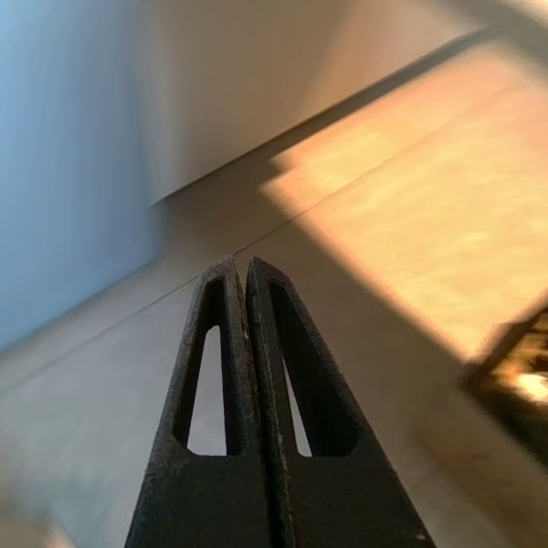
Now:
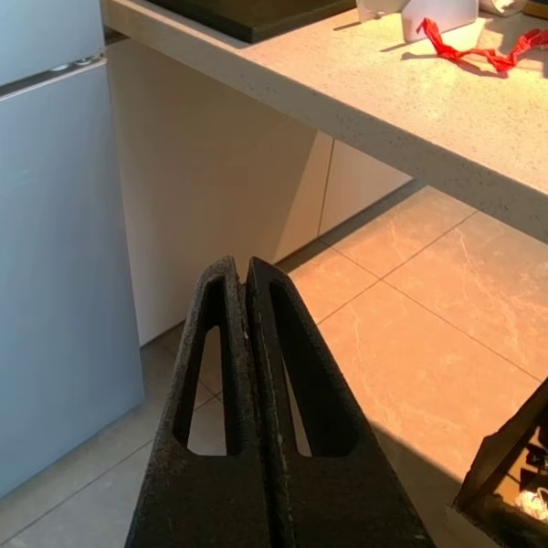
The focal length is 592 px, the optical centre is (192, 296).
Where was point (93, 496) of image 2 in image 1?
[105, 346]
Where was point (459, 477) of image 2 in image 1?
[467, 358]
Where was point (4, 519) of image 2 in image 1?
[19, 361]
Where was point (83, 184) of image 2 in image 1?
[107, 19]
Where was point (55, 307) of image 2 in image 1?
[73, 156]
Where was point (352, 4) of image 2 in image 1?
out of view
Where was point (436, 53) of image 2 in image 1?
out of view
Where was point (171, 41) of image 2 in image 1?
out of view
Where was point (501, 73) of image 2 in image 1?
out of view
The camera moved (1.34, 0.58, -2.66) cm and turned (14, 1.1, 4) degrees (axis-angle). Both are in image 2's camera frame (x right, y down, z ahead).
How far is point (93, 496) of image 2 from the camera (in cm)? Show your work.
In image 1: (105, 346)
Lens distortion: small
Corrected for the turn = (105, 346) rotated by (-14, -1.1, -4) degrees = (97, 505)
Disparity in y = 505 - 496 = 9 px, too small to triangulate
Estimated depth: about 116.4 cm
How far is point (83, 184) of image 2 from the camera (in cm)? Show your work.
In image 1: (107, 19)
Lens distortion: small
Corrected for the turn = (107, 19) rotated by (-14, -1.1, -4) degrees = (89, 186)
Disparity in x = 89 - 83 = 6 px, too small to triangulate
Estimated depth: about 85.8 cm
